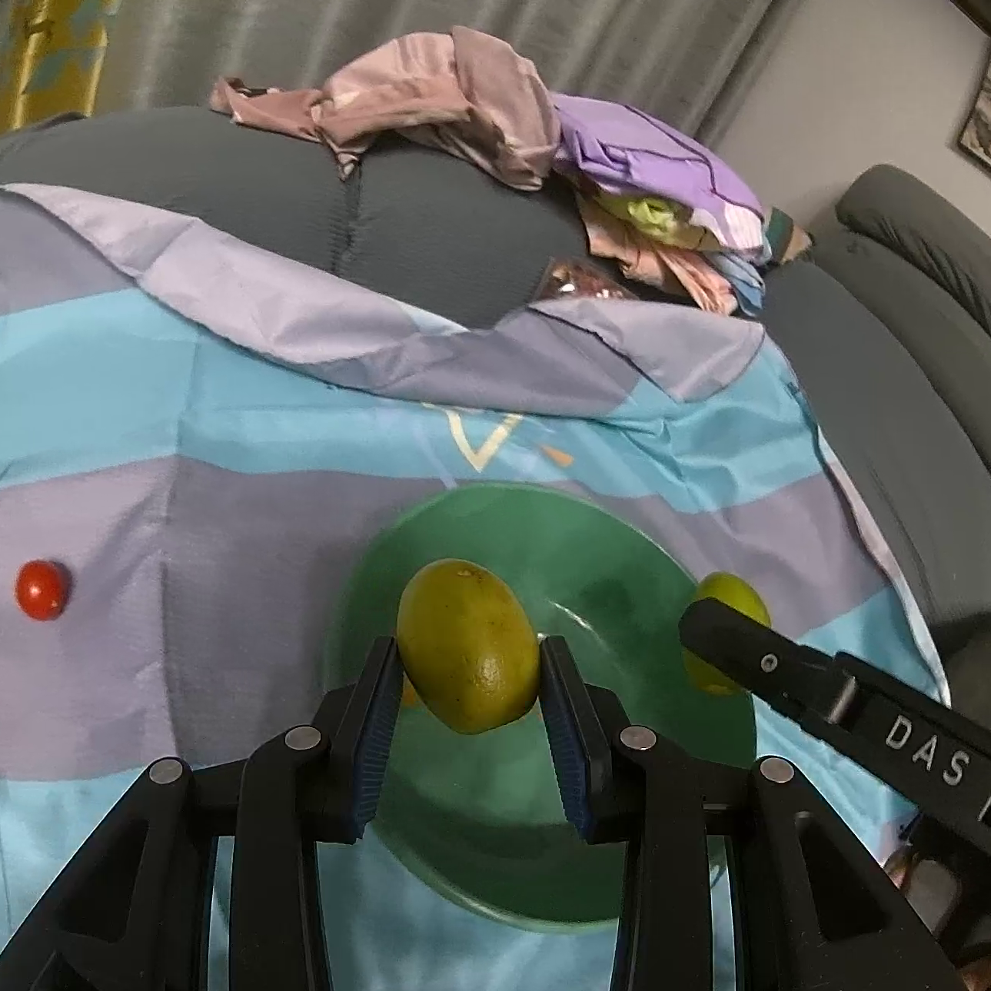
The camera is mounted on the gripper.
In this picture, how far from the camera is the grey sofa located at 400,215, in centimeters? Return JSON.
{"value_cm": 40.0}
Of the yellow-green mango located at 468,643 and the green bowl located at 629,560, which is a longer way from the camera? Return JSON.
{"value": "green bowl"}
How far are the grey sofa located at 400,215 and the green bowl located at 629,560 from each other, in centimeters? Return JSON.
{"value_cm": 39.6}
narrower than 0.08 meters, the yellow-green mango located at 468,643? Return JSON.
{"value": true}
